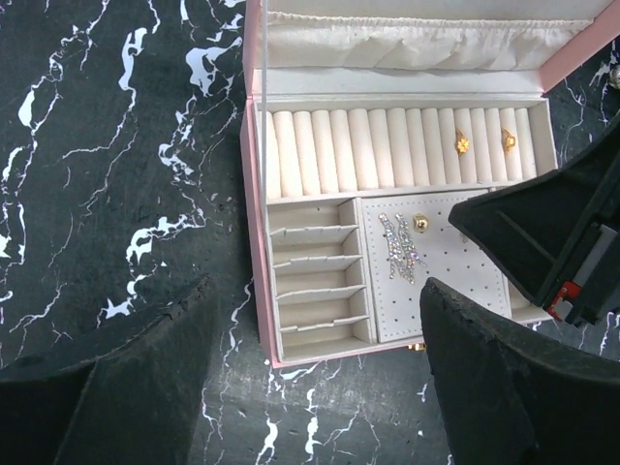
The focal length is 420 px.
Out of point x=269, y=242 and point x=616, y=153, which one is the farther away?
Point x=269, y=242

20 cm — is point x=515, y=68 closer than that to the camera? (yes/no)
No

how far is point x=54, y=268 from point x=515, y=68 in real life
Report lengths in cm.
About 36.8 cm

